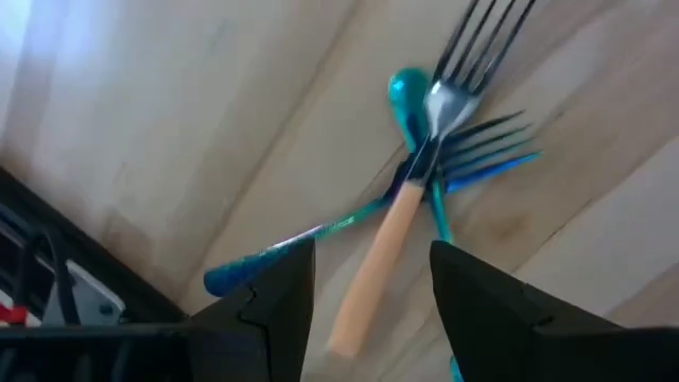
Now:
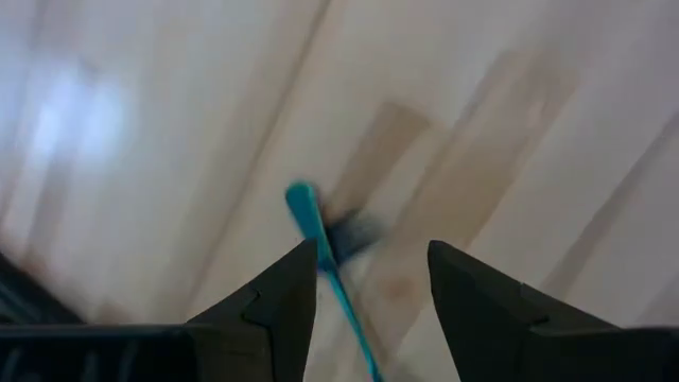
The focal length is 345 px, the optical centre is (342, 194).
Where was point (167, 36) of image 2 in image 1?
out of view
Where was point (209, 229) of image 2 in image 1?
[258, 132]
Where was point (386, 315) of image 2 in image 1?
[487, 257]
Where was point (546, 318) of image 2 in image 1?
on the gripper
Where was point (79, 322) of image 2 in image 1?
[77, 236]
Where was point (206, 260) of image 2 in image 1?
[250, 172]
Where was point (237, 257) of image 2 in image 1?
[294, 171]
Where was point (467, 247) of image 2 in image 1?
[621, 182]
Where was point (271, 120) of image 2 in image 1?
out of view
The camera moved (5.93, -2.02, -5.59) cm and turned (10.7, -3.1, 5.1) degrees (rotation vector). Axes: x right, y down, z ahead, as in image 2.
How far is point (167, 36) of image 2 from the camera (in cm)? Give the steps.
Match in image 1: out of view, so can't triangulate
Depth ≈ 23.5 cm
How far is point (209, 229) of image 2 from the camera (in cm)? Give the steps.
Match in image 1: (258, 132)
Lens distortion: small
Without the rotation = (258, 132) rotated by (-10.7, 3.1, -5.1) degrees = (276, 204)
Shift in x = 276 - 209 = 67 px
Pixels from centre = 276 - 342 = -66 px
Depth = (focal length × move right - pixels from centre × move ahead) / shift = (345 × 5.93 - (-66) × (-5.59)) / 67 = (2045.85 - 368.94) / 67 = 1676.91 / 67 = 25.0 cm
